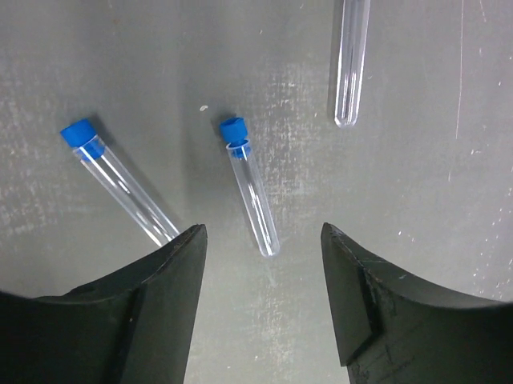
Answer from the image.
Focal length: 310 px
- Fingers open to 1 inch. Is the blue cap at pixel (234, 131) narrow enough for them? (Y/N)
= Y
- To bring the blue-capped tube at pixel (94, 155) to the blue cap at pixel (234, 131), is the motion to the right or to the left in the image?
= right
